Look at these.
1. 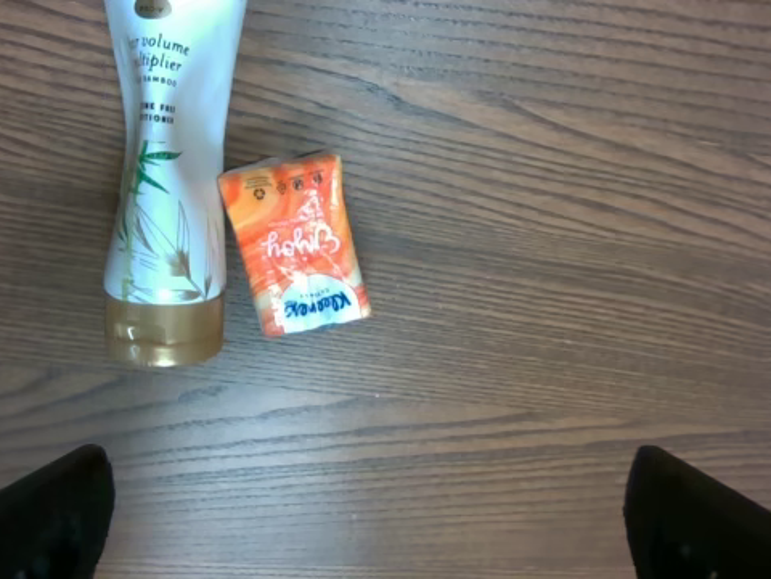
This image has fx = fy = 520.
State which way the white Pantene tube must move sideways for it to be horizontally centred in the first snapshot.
right
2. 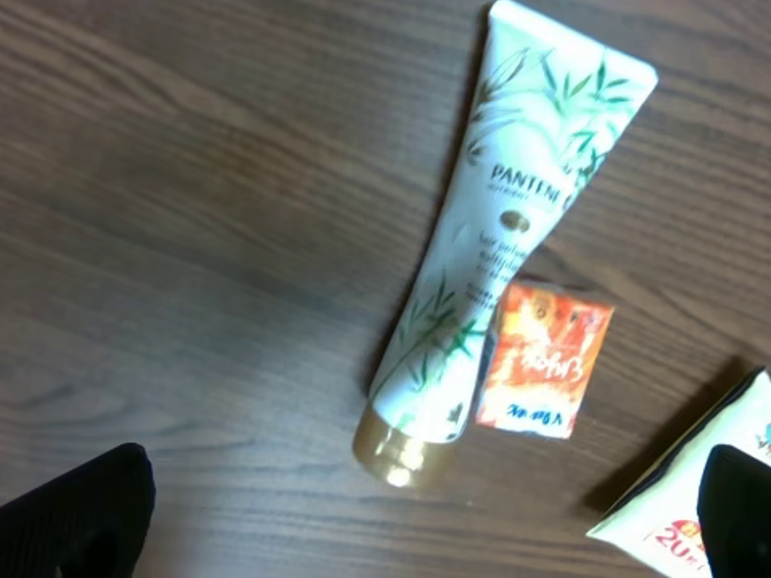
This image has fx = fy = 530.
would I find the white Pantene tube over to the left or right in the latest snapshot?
right
